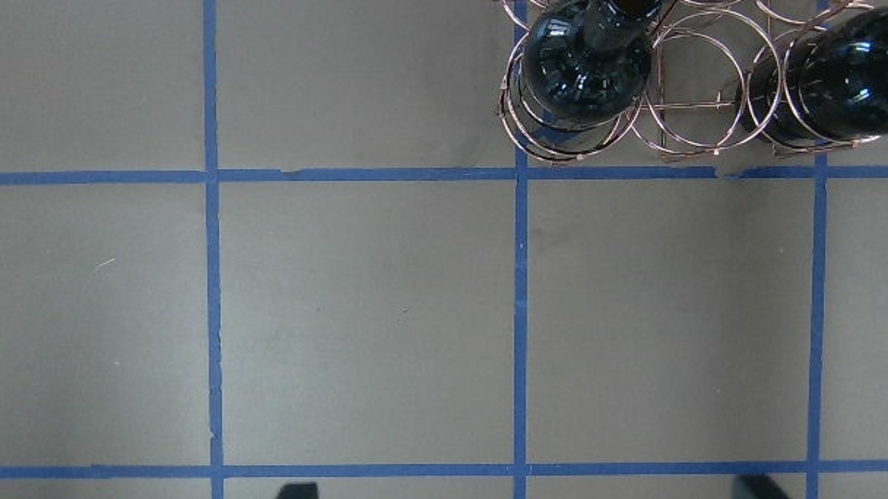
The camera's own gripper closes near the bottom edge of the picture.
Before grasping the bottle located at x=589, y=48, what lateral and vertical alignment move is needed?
right: 47 millimeters and up: 140 millimeters
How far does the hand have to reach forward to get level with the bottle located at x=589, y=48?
192 millimeters
